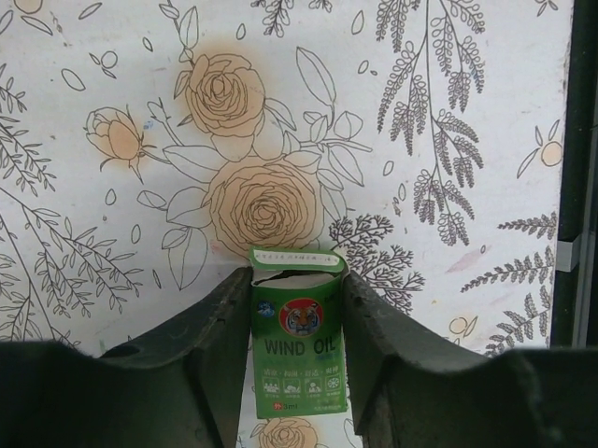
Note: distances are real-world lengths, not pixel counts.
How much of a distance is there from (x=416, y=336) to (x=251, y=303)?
63 millimetres

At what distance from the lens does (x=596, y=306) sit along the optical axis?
0.528ft

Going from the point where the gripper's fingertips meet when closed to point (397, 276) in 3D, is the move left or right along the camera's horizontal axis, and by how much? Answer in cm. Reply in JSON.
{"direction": "right", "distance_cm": 3.9}

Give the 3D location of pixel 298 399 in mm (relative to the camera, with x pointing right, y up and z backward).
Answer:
(0, -61, -139)

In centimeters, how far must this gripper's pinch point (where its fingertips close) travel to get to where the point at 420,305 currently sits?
5.2

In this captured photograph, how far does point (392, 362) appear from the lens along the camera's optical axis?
0.221 feet

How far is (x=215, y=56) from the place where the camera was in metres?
0.129

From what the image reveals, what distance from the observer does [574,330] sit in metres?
0.165

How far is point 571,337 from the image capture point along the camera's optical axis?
16.6 cm

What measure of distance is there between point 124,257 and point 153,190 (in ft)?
0.094

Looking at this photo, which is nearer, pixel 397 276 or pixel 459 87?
pixel 459 87

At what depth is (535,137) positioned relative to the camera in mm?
139

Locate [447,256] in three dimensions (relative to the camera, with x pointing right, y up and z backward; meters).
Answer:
(0.056, -0.012, -0.152)

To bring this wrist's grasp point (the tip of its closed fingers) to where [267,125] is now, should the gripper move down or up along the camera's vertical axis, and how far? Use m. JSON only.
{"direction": "up", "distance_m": 0.053}

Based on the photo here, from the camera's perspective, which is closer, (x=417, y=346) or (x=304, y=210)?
(x=417, y=346)

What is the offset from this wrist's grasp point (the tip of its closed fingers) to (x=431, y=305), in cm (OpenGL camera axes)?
(5.3, -1.2, -0.9)

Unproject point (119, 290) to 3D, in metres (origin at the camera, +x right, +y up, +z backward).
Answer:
(-0.069, -0.026, -0.153)

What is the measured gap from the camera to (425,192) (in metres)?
0.144

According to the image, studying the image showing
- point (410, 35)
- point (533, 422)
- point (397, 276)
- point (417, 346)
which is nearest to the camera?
point (533, 422)

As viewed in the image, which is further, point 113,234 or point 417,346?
point 113,234

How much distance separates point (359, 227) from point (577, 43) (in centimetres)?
9.4

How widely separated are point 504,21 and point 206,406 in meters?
0.140

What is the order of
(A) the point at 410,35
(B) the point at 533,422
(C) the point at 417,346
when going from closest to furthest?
(B) the point at 533,422
(C) the point at 417,346
(A) the point at 410,35

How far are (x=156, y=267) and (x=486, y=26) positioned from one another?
0.140m

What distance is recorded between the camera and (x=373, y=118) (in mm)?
136

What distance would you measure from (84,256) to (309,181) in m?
0.088

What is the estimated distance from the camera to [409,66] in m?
0.131
